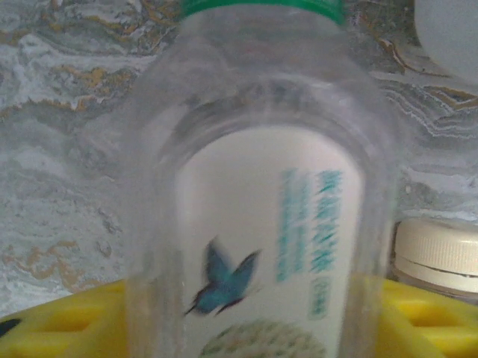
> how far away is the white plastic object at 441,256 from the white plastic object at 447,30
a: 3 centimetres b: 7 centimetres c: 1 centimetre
b: 7 centimetres
